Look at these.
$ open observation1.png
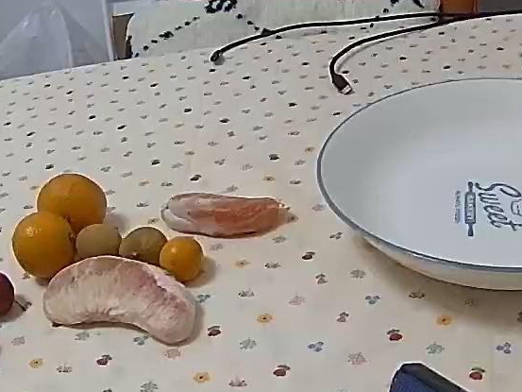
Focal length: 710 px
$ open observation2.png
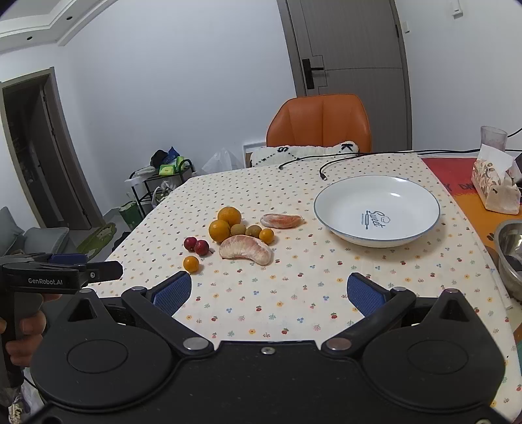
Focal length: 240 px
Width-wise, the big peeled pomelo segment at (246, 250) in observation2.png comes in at 36 mm.
